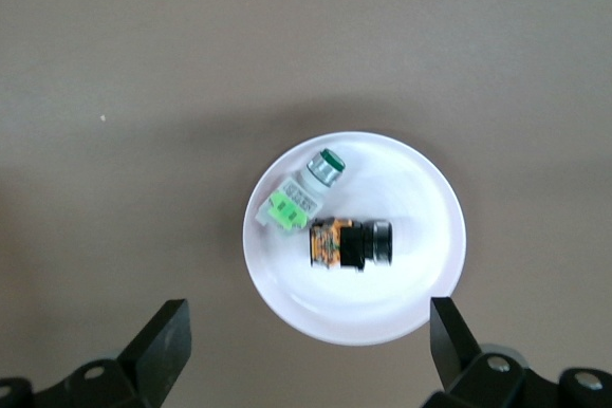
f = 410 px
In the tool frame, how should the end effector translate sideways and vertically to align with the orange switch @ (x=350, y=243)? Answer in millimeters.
right by 24 millimeters and down by 29 millimeters
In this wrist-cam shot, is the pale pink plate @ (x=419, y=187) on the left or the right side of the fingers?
right
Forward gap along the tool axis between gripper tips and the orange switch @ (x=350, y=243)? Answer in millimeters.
about 161 millimeters
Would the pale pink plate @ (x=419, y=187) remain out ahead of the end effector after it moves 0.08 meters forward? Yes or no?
yes
